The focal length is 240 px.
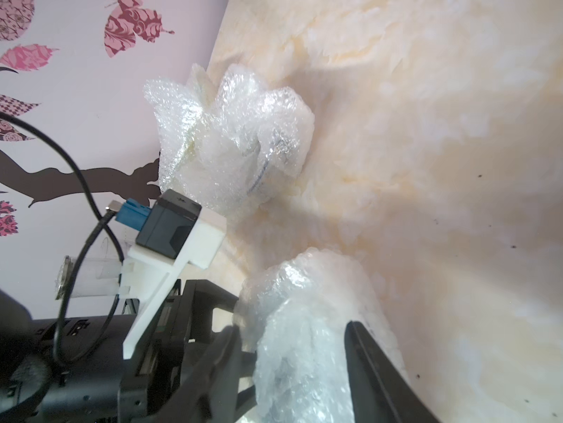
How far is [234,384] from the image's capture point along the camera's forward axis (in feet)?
0.297

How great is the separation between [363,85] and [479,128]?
0.117m

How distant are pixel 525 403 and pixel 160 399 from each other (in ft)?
0.666

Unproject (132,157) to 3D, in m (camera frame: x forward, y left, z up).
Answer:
(0.572, 0.347, 0.118)

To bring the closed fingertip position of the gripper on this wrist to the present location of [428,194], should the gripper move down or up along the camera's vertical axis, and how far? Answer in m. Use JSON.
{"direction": "up", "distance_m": 0.061}

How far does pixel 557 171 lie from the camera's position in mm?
128

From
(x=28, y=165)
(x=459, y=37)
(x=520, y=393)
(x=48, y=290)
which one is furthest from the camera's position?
(x=48, y=290)

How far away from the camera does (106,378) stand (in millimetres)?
152

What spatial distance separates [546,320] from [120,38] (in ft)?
2.364

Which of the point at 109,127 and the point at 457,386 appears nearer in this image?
the point at 457,386

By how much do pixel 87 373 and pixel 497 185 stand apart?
28.0cm

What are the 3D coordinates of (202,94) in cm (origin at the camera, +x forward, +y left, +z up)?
(37.5, 12.3, 17.1)

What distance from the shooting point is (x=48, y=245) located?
0.517 m

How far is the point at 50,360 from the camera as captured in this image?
149mm

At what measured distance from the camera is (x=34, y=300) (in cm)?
52.9

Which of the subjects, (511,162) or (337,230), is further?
(337,230)

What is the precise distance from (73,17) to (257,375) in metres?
0.644

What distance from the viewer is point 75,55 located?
18.54 inches

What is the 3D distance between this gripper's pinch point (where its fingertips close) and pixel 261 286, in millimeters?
86

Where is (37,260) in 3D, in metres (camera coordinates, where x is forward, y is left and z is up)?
(0.514, 0.496, -0.093)

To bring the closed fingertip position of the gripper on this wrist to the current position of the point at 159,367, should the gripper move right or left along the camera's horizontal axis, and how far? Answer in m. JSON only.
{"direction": "left", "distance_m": 0.081}

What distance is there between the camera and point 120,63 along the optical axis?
51.1 centimetres

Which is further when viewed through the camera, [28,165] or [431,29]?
[28,165]

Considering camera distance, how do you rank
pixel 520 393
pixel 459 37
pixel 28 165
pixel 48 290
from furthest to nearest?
pixel 48 290 → pixel 28 165 → pixel 459 37 → pixel 520 393

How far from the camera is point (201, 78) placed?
1.296 ft

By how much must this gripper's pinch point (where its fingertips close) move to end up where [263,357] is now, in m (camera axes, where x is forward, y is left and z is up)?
(0.055, 0.017, -0.037)

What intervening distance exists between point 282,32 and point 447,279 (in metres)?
0.390
